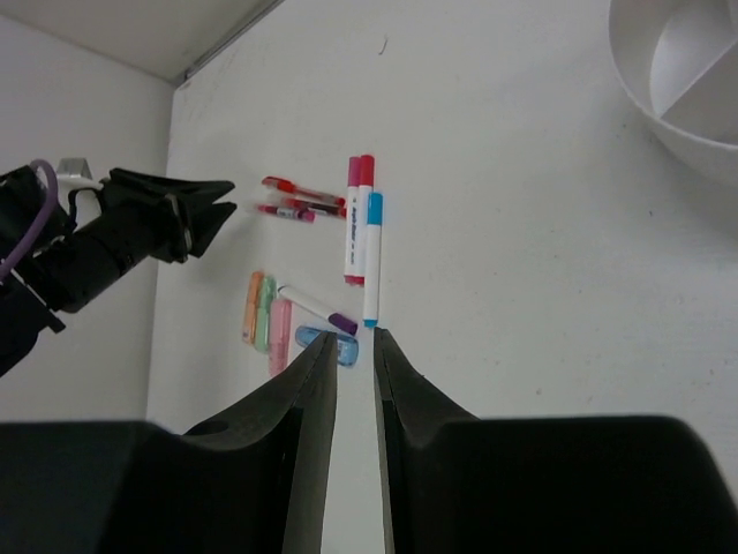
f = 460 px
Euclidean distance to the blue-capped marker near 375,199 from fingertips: 0.284 meters
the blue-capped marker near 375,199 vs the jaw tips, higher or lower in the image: higher
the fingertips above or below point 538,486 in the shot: above
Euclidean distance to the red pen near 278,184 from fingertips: 0.412 meters
